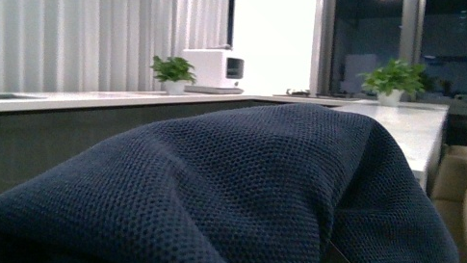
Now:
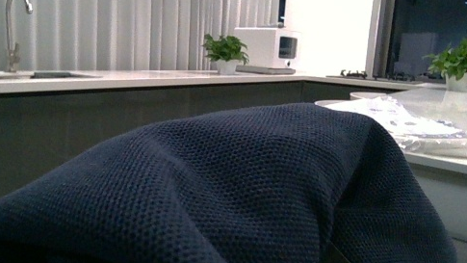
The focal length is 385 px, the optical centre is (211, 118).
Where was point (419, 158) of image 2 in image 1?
hidden
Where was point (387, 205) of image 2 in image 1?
on the gripper
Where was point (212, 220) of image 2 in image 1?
on the gripper
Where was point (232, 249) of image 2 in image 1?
on the gripper
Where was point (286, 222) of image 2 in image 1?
on the gripper
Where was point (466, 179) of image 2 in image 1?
hidden
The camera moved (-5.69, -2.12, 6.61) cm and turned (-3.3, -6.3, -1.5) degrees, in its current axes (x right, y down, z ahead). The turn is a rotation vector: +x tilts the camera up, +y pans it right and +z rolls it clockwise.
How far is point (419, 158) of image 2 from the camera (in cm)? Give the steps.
Same point in image 1: hidden, so can't triangulate
Depth by eye ≈ 67.1 cm
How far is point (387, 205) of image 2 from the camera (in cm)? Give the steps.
Same point in image 1: it moves with the camera, so can't triangulate
Depth by eye ≈ 9.6 cm
